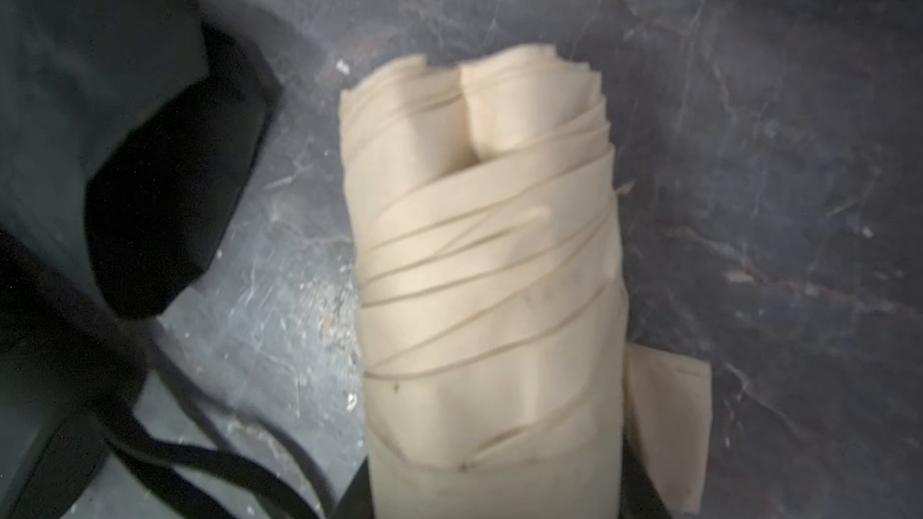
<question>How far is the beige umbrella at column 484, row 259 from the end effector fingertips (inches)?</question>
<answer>That's about 2.2 inches.</answer>
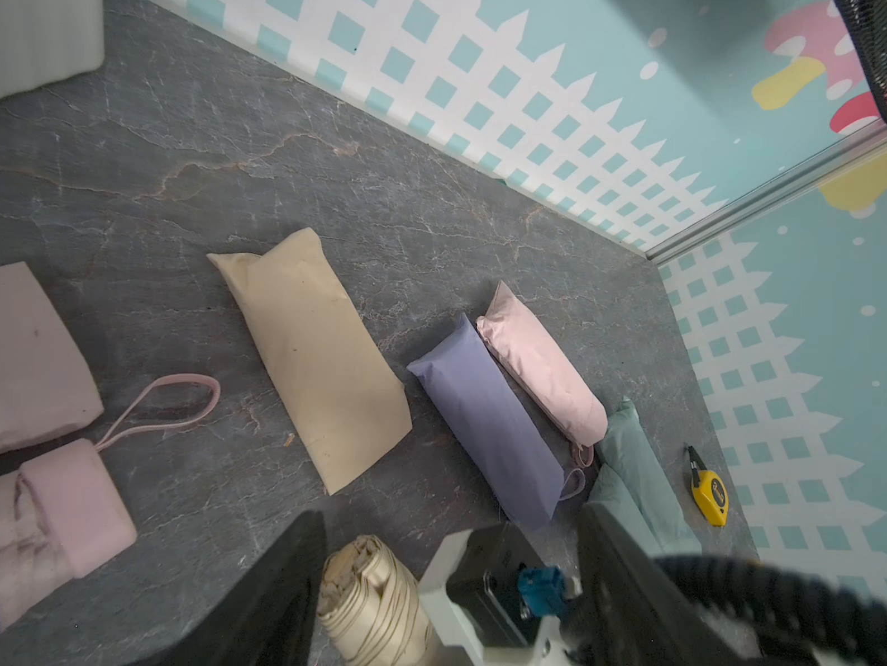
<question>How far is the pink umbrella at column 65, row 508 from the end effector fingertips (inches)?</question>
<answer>That's about 7.1 inches.</answer>
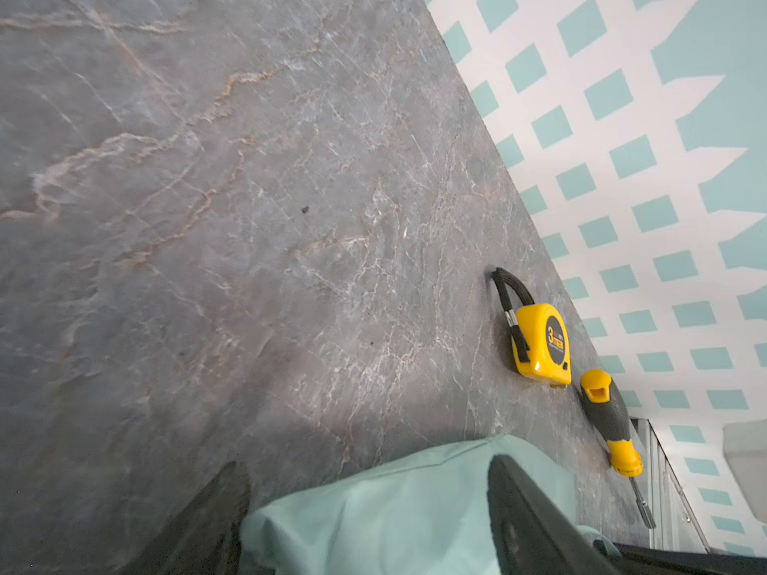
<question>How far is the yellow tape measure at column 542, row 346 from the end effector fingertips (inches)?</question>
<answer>That's about 7.6 inches.</answer>
